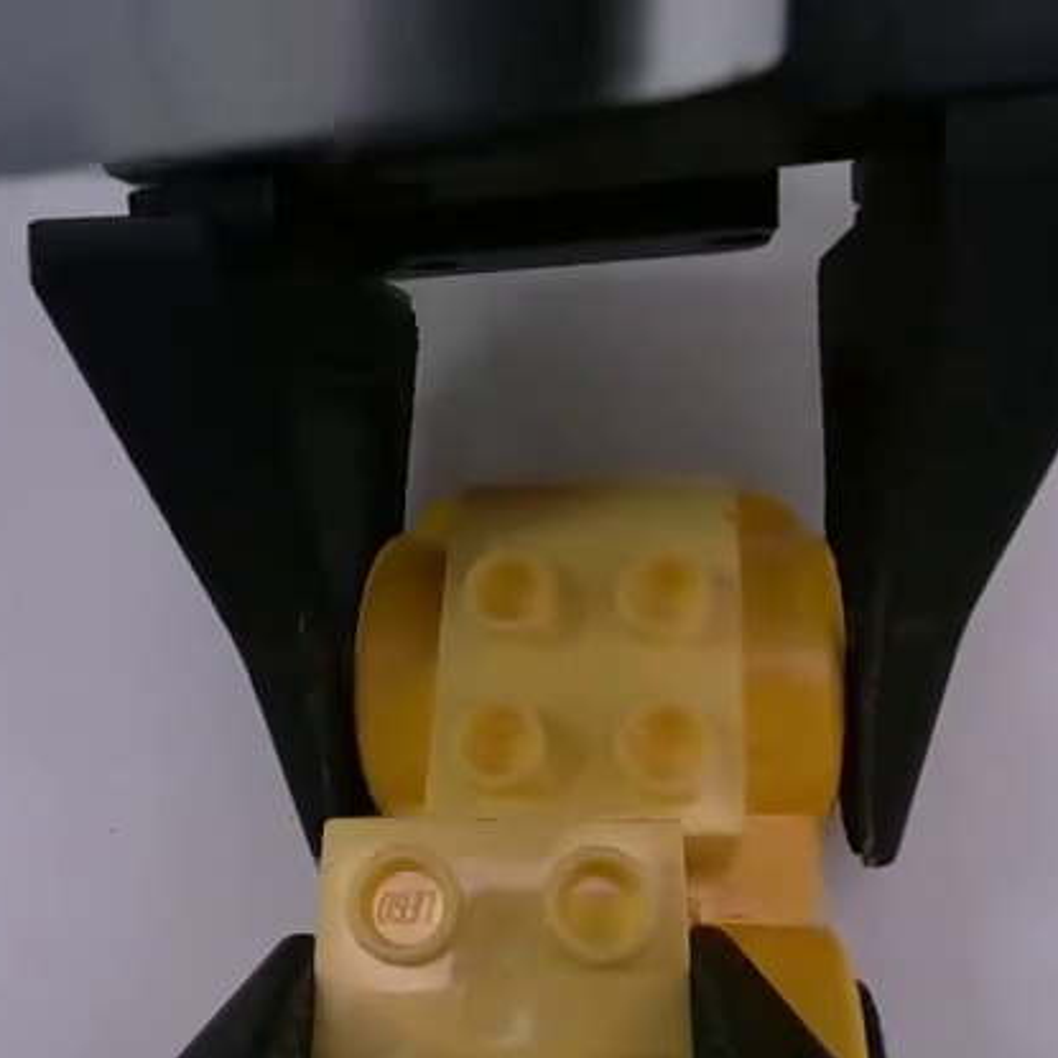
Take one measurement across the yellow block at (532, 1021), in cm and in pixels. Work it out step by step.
True span ≈ 3.0 cm
Edges: (317, 1021), (687, 1021)
Span in pixels = 687 - 317 = 370 px
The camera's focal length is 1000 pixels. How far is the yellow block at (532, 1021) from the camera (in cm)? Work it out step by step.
Depth = focal length × true span / span in pixels = 1000 × 3.0 / 370 = 8.1 cm
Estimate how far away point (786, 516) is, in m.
0.11
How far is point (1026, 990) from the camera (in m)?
0.12
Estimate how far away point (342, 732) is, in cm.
11.3
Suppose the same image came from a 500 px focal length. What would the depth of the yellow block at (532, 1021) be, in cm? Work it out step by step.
Depth = focal length × true span / span in pixels = 500 × 3.0 / 370 = 4.1 cm
